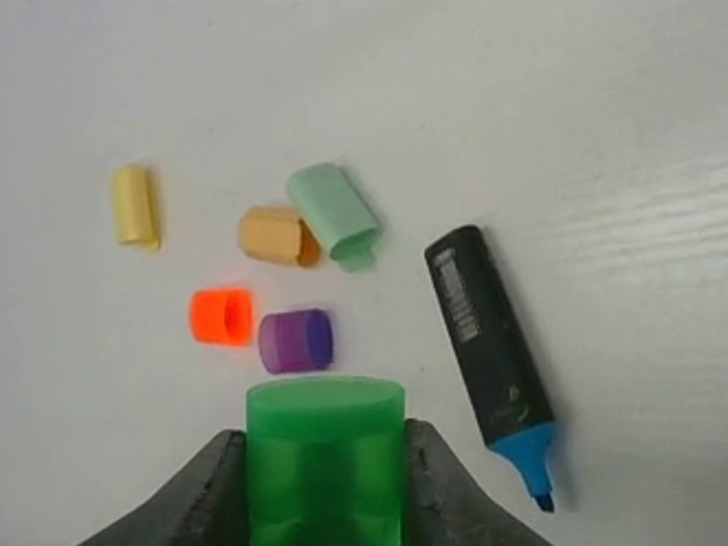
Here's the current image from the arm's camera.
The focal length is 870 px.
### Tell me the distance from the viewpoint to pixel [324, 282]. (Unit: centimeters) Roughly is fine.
Close to 37 cm.

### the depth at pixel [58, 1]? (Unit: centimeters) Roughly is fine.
53 cm, roughly.

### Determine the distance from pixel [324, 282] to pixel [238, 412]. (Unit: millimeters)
Roughly 88 mm.

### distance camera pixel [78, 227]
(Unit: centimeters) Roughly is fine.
Looks like 52 cm.

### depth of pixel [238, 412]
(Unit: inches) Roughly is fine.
Estimated at 16 in.

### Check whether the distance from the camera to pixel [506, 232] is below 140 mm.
nope

